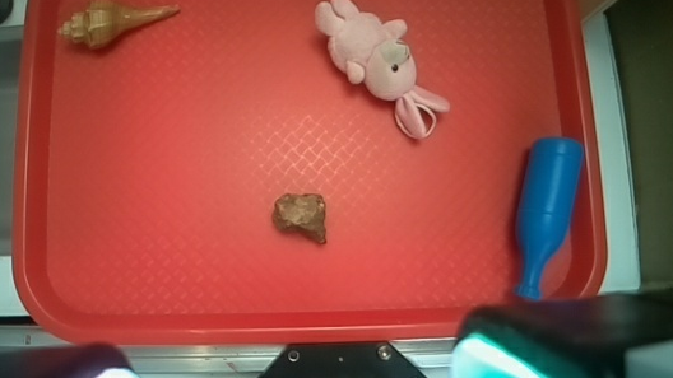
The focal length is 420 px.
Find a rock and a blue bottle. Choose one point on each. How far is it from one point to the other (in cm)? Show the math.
Rock: at (301, 217), depth ~ 28.5 cm
Blue bottle: at (547, 213), depth ~ 27.6 cm
Offset across the image ~ 16.5 cm
Depth offset = 28.5 - 27.6 = 0.9 cm
Distance = sqrt(offset across the image**2 + depth offset**2) = sqrt(16.5**2 + 0.9**2) = 16.5 cm
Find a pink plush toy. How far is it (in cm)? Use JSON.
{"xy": [376, 60], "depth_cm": 28.4}
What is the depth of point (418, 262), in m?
0.300
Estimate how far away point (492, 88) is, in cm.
31.3
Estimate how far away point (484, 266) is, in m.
0.300
